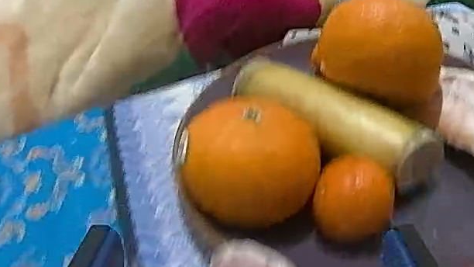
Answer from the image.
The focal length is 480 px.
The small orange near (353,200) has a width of 3 centimeters.
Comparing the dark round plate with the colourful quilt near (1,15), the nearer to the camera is the dark round plate.
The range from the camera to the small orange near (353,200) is 19 centimeters.
